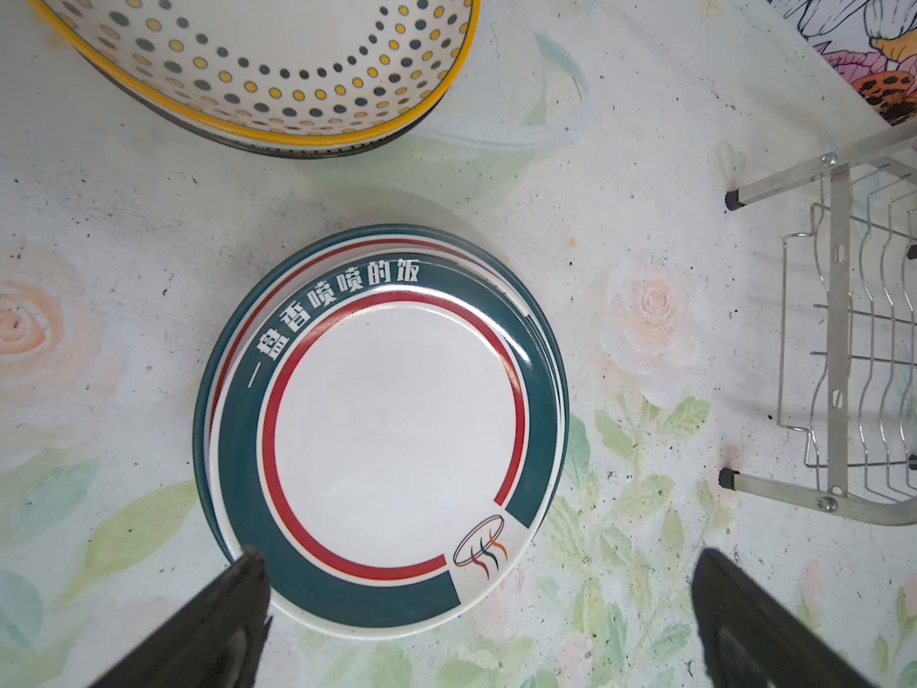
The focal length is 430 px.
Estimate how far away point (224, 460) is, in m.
0.195
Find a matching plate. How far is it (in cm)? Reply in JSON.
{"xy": [381, 422], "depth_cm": 24.6}
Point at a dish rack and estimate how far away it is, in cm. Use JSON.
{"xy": [889, 411], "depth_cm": 47.7}
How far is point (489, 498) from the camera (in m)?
0.257
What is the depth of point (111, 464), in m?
0.204
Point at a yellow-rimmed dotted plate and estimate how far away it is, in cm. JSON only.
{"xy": [292, 59], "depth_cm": 21.6}
